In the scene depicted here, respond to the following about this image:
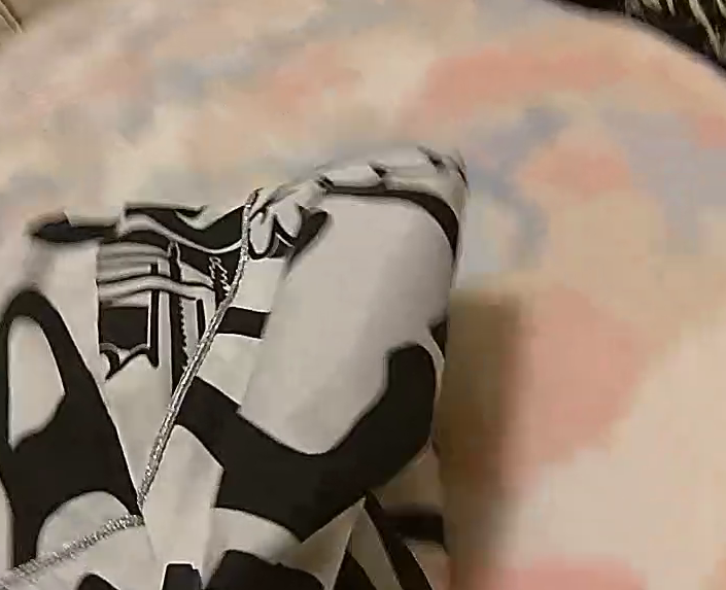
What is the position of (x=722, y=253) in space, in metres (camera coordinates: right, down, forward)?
(0.148, -0.024, 0.230)

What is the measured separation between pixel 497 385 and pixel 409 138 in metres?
0.18

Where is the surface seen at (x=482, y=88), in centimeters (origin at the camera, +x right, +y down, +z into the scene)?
(7.6, -12.6, 36.7)

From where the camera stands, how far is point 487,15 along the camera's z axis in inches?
17.07

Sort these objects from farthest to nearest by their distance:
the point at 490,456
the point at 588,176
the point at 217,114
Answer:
1. the point at 217,114
2. the point at 588,176
3. the point at 490,456

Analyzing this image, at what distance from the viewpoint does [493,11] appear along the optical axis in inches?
17.18

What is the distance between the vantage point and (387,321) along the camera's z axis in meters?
0.12

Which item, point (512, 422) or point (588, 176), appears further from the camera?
point (588, 176)

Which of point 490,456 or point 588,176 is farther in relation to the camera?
point 588,176

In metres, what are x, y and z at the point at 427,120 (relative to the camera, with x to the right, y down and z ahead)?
(0.040, -0.101, 0.359)

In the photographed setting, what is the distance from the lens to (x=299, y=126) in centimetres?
39.9

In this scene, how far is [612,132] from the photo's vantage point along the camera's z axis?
30.1 centimetres

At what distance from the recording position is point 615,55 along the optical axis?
0.35m

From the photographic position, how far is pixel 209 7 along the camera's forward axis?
0.68m

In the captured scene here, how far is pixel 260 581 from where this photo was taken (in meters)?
0.09

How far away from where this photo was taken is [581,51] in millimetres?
364

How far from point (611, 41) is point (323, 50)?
21.8 centimetres

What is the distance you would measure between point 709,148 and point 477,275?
142 millimetres

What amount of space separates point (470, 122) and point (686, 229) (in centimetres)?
14.2

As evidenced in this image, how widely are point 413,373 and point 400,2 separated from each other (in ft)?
1.52

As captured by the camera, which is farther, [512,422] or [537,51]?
[537,51]

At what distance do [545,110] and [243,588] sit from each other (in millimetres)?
308

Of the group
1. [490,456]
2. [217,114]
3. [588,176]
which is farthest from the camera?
[217,114]
